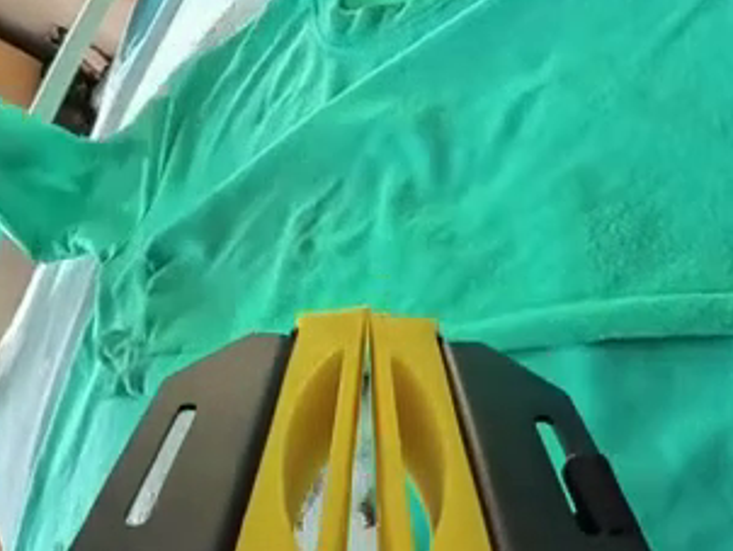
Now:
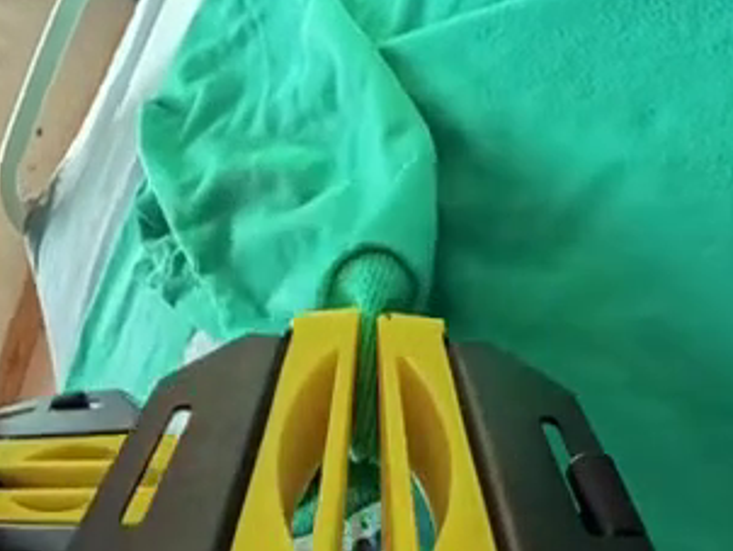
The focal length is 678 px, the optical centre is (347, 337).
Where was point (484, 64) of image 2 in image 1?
[407, 84]
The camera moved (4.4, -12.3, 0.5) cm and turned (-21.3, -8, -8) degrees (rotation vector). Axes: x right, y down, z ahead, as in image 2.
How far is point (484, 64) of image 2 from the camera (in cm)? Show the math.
Same point in image 1: (407, 84)
Lens distortion: too large to triangulate
Estimated depth ≈ 25.2 cm
